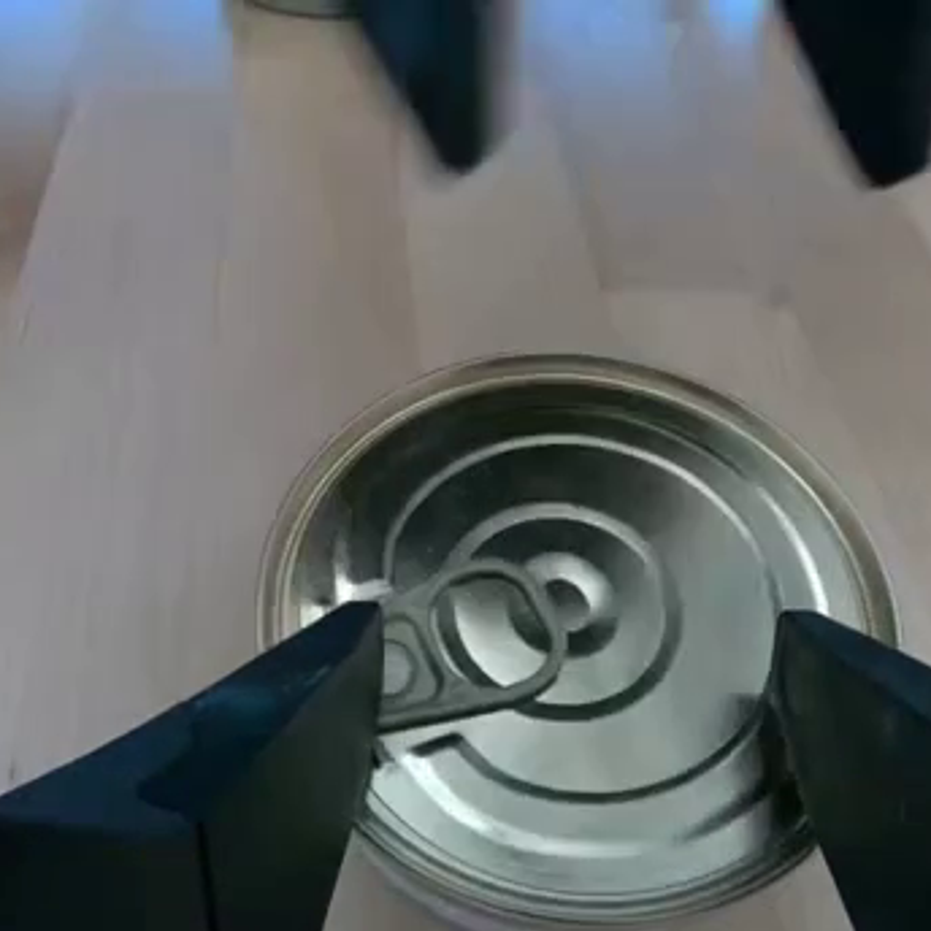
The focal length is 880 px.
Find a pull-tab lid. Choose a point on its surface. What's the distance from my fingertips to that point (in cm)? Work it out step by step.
Where the fingertips would meet: pixel (580, 652), depth ≈ 11.0 cm
Pull-tab lid: pixel (604, 542), depth ≈ 12.4 cm
Ahead = object depth - fingertip depth = 12.4 - 11.0 = 1.4 cm
Right of the fingertips ≈ 0.5 cm
Down from the fingertips ≈ -1.3 cm
Straight-line distance = √(ahead² + right² + down²) = √(1.4² + 0.5² + (-1.3)²) = 2.0 cm
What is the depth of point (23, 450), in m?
0.172
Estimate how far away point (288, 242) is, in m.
0.213
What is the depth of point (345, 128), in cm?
24.2
